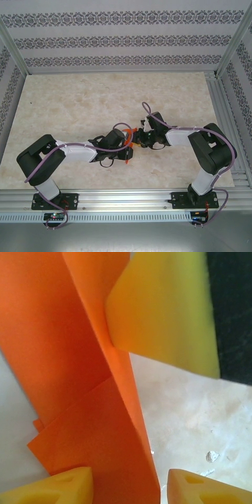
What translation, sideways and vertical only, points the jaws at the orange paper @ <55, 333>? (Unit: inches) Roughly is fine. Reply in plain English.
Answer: To line the gripper up with the orange paper @ <55, 333>, it should move 1 inch left and 2 inches up.
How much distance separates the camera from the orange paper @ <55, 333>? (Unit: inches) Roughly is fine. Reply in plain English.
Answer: The estimated depth of the orange paper @ <55, 333> from the camera is 3 inches.
